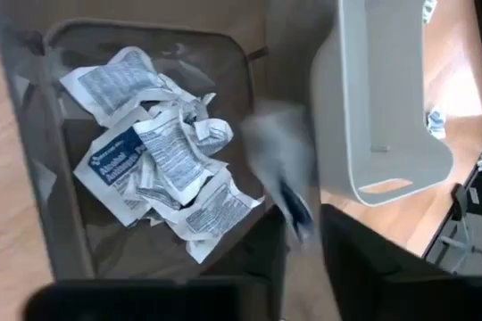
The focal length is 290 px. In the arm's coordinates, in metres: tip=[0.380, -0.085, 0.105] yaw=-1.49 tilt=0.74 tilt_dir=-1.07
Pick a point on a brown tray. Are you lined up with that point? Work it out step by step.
Brown tray: pixel (39, 178)
Going straight down, the gripper lands at: (210, 190)
Gap right in the picture ~ -0.076 m
Gap up in the picture ~ 0.010 m
Picture right, in the arm's axes = (cos(yaw), sin(yaw)) = (cos(-1.49), sin(-1.49)) = (0.081, -0.997)
Picture up, in the arm's axes = (-sin(yaw), cos(yaw)) = (0.997, 0.081)
Move = gap right * picture right + gap up * picture up = -0.076 * (0.081, -0.997) + 0.010 * (0.997, 0.081) = (0.004, 0.077) m
Target = tip + move = (0.380, -0.085) + (0.004, 0.077) = (0.384, -0.008) m
Distance to move = sqrt(0.004**2 + 0.077**2) = 0.077 m
Lined up (within 0.02 m)? 0.077 >= 0.02, so no
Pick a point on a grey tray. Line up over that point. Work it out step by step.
Grey tray: pixel (378, 98)
Going straight down, the gripper lands at: (210, 190)
Gap right in the picture ~ 0.188 m
Gap up in the picture ~ 0.072 m
Picture right, in the arm's axes = (cos(yaw), sin(yaw)) = (cos(-1.49), sin(-1.49)) = (0.081, -0.997)
Picture up, in the arm's axes = (-sin(yaw), cos(yaw)) = (0.997, 0.081)
Move = gap right * picture right + gap up * picture up = 0.188 * (0.081, -0.997) + 0.072 * (0.997, 0.081) = (0.087, -0.182) m
Target = tip + move = (0.380, -0.085) + (0.087, -0.182) = (0.467, -0.267) m
Distance to move = sqrt(0.087**2 + (-0.182)**2) = 0.202 m
Lined up before moving (within 0.02 m)? 0.202 >= 0.02, so no
